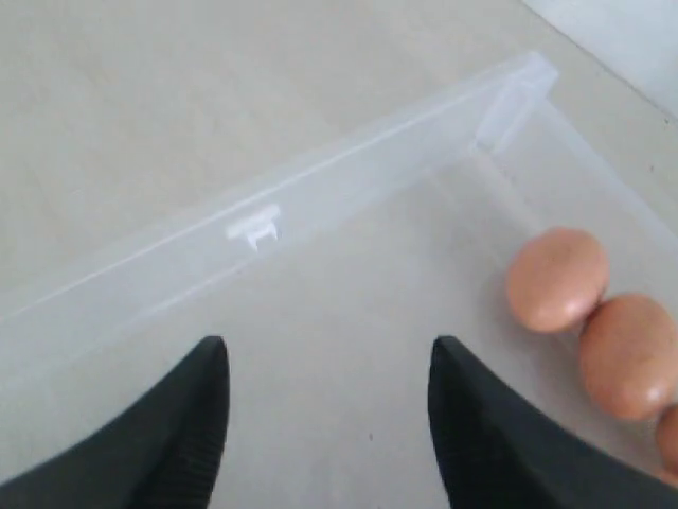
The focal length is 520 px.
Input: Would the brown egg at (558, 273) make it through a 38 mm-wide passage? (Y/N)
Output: N
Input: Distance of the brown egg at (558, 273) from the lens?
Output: 9.9 in or so.
